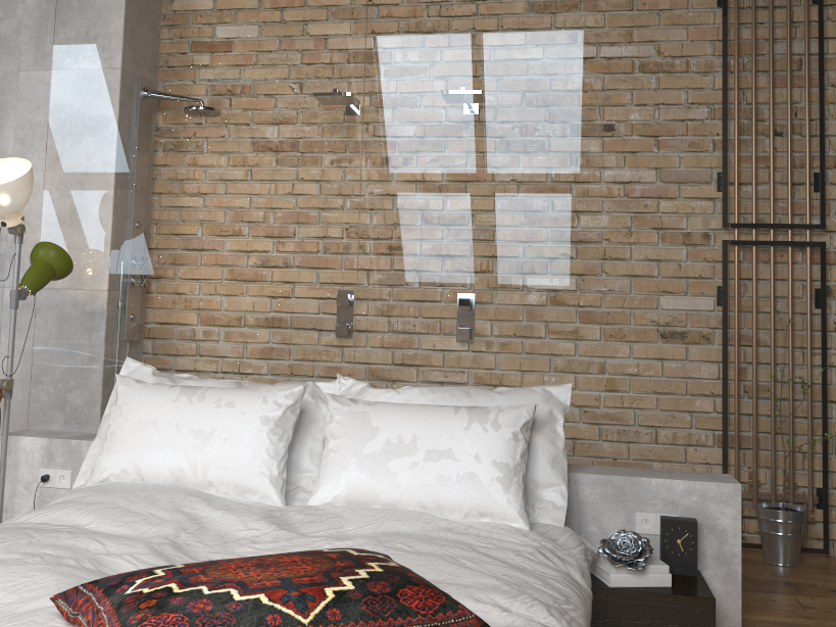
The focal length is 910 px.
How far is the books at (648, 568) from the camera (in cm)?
294.8
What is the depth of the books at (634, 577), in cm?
294.6
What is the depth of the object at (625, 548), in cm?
289.6
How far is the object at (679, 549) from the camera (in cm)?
304.4
